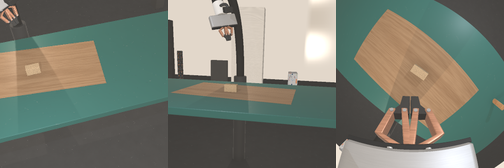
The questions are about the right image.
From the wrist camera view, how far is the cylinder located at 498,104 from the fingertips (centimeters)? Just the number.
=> 44.3
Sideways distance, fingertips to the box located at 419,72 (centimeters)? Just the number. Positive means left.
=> -3.1
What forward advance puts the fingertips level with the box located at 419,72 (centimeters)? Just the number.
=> 20.2
